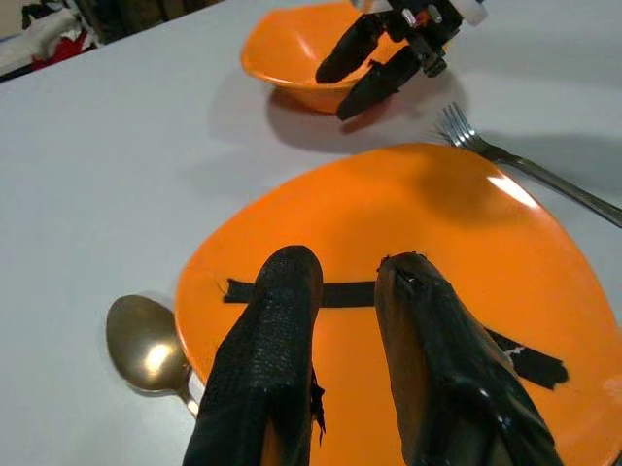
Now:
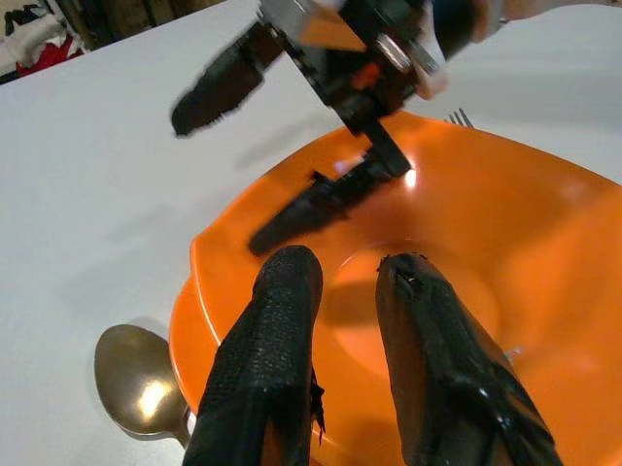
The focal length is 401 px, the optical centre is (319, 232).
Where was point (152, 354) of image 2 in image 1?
[159, 322]
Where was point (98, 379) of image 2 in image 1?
[109, 343]
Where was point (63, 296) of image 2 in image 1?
[78, 271]
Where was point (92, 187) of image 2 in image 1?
[105, 173]
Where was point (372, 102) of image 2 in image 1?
moved
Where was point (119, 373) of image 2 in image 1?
[128, 337]
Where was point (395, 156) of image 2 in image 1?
moved
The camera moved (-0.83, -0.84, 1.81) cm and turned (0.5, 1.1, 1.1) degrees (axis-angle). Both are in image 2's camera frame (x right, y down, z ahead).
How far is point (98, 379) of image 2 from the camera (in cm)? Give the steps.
Same point in image 1: (109, 343)
Lens distortion: small
With the camera's turn undone = (109, 343) rotated by (-0.5, -1.1, -1.1) degrees = (101, 352)
Parallax in y = 352 - 379 = -27 px
Pixels from centre = 352 - 232 = 120 px
Depth = (focal length · move down - pixels from centre · move ahead) / parallax = (401 · (-0.84) - 120 · 1.81) / (-27) = (-336.84 - 217.2) / (-27) = -554.04 / (-27) = 20.5 cm
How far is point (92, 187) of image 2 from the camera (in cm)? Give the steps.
Same point in image 1: (105, 173)
Lens distortion: small
With the camera's turn undone = (105, 173) rotated by (-0.5, -1.1, -1.1) degrees = (94, 180)
Parallax in y = 180 - 187 = -7 px, too small to triangulate
Depth by eye ≈ 32.0 cm
